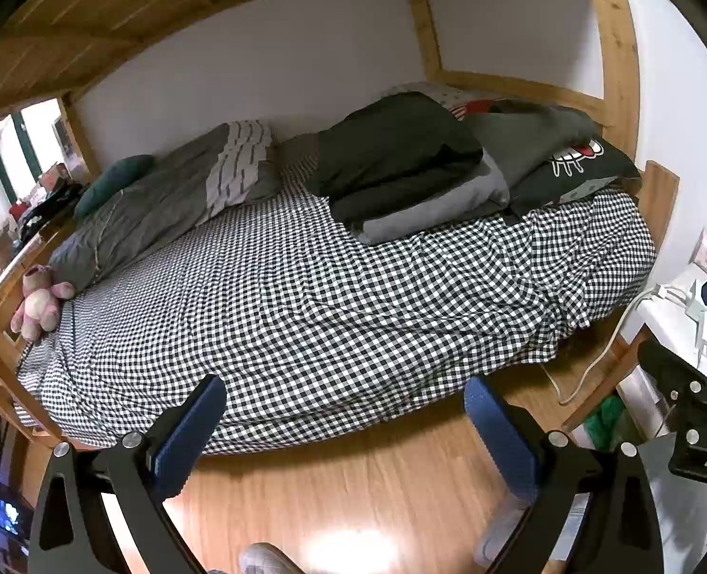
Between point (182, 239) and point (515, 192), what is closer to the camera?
point (515, 192)

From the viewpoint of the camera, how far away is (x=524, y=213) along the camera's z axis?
44.8cm

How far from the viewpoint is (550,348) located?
424 millimetres

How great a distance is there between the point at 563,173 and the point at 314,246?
499 millimetres

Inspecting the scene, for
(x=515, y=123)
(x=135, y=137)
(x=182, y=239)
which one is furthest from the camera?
(x=135, y=137)

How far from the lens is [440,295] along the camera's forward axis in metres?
0.430

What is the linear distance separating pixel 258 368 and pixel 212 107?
1.332 metres

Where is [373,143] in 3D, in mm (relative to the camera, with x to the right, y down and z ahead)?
(33, -233, 433)

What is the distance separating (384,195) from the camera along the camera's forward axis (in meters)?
0.451

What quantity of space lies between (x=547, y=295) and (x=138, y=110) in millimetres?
1791

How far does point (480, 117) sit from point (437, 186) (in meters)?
0.289

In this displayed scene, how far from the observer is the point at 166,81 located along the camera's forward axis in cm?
95.1

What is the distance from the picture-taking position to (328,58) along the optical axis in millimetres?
1073

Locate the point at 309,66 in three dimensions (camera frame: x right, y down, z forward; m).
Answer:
(-0.198, -1.041, 1.086)

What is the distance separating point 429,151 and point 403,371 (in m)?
0.327

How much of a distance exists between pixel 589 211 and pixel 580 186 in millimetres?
52

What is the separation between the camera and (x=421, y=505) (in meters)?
0.416

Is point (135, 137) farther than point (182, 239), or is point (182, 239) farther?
point (135, 137)

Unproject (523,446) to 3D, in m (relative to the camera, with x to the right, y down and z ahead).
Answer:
(0.057, 0.052, 0.075)

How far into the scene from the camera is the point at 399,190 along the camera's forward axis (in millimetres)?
440

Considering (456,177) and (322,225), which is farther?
(322,225)

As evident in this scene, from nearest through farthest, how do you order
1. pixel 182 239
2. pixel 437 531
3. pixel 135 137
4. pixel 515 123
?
pixel 437 531 < pixel 515 123 < pixel 182 239 < pixel 135 137

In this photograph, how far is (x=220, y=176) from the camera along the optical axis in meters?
0.825
